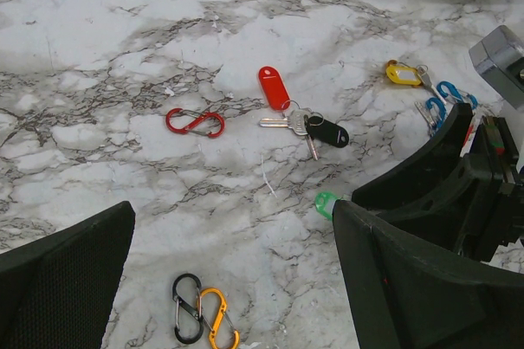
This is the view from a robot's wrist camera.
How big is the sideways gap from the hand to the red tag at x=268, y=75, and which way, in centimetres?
right 3
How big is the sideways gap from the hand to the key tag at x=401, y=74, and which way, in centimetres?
right 17
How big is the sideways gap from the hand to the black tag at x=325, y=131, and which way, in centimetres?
right 8
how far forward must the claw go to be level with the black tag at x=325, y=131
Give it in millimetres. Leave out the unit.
155
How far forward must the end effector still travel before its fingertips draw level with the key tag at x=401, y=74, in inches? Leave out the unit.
9
